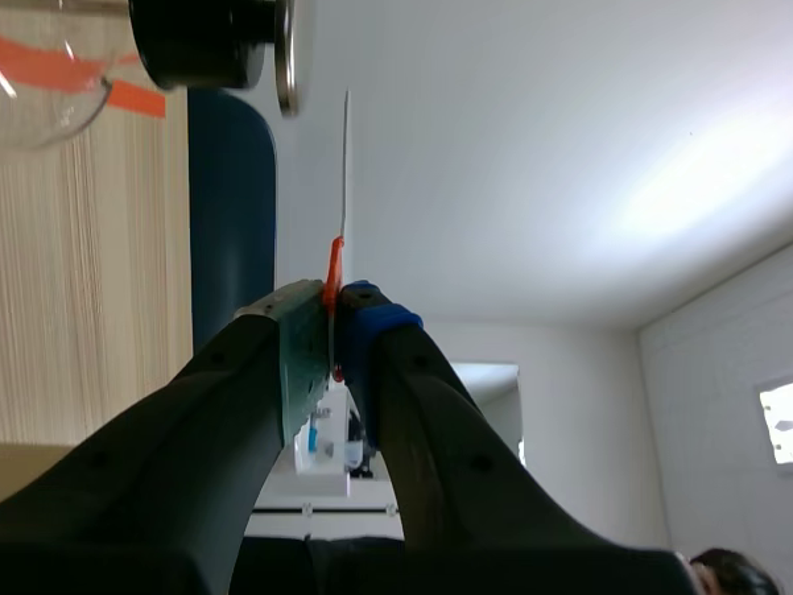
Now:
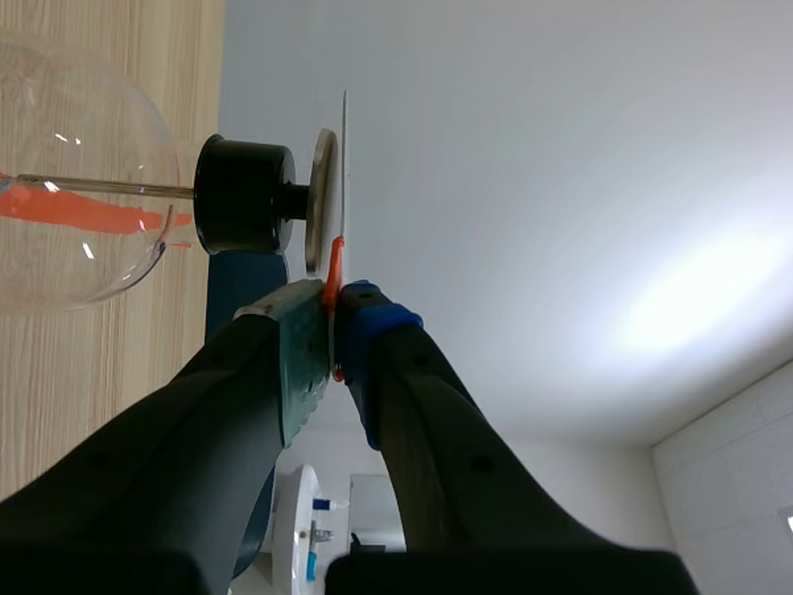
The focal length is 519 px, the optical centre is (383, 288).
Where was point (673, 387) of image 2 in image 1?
[665, 273]
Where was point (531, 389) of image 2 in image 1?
[525, 275]
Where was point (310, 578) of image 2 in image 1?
[312, 449]
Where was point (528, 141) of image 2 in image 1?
[536, 5]
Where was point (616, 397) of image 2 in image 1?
[609, 283]
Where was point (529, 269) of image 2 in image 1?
[530, 152]
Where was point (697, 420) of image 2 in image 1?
[685, 305]
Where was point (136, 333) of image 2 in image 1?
[110, 209]
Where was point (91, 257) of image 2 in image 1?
[14, 96]
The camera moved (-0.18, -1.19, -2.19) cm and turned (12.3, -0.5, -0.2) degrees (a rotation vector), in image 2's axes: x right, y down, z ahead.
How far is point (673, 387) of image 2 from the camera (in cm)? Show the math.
In image 1: (665, 273)
Lens distortion: small
Corrected for the turn = (665, 273) rotated by (-12.3, 0.5, 0.2) degrees = (676, 387)
Shift in x = 676 - 673 = 3 px, too small to triangulate
Depth: about 220.3 cm
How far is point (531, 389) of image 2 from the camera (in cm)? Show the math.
In image 1: (525, 275)
Lens distortion: small
Corrected for the turn = (525, 275) rotated by (-12.3, 0.5, 0.2) degrees = (532, 388)
Shift in x = 532 - 531 = 1 px, too small to triangulate
Depth: about 227.6 cm
